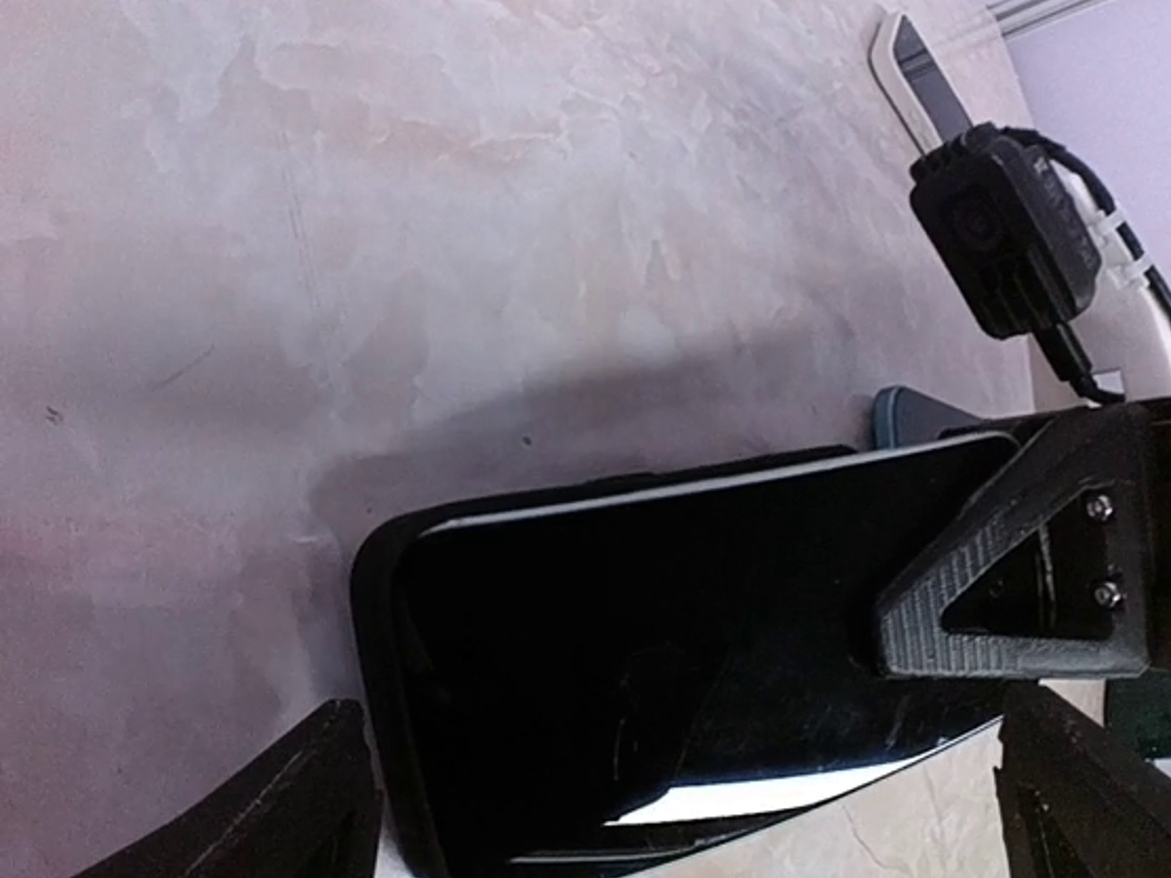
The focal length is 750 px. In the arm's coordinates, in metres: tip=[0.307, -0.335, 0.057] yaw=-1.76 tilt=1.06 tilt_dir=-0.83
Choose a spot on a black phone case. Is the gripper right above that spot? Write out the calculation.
Black phone case: at (382, 596)
Going straight down, the gripper lands at: (561, 724)
Gap right in the image ≈ -0.028 m
Gap up in the image ≈ 0.021 m
Image right, in the arm's axes = (cos(yaw), sin(yaw)) = (cos(-1.76), sin(-1.76)) = (-0.188, -0.982)
Image up, in the arm's axes = (-sin(yaw), cos(yaw)) = (0.982, -0.188)
Move = gap right × image right + gap up × image up = -0.028 × (-0.188, -0.982) + 0.021 × (0.982, -0.188) = (0.026, 0.024) m
New position = tip + move = (0.307, -0.335) + (0.026, 0.024) = (0.333, -0.311) m
Distance to move = √(0.026² + 0.024²) = 0.035 m
Lined up (within 0.02 m)? 0.035 ≥ 0.02, so no
